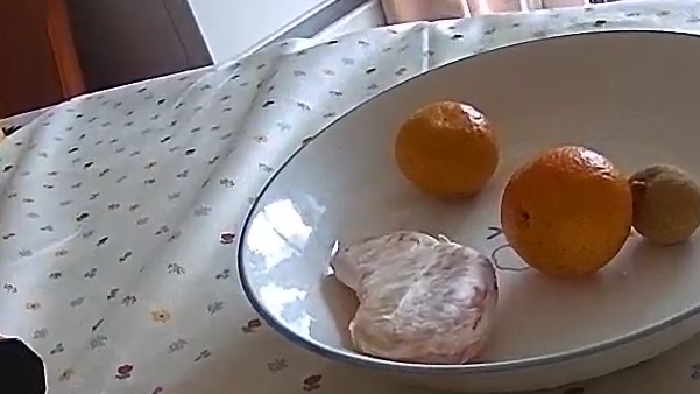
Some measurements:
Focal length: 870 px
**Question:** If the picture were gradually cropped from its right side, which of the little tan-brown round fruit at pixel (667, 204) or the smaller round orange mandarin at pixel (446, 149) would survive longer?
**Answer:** the smaller round orange mandarin

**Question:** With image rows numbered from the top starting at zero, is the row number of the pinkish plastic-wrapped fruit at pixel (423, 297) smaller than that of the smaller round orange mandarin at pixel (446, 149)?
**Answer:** no

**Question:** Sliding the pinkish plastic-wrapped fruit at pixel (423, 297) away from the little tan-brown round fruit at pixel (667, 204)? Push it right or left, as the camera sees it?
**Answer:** left

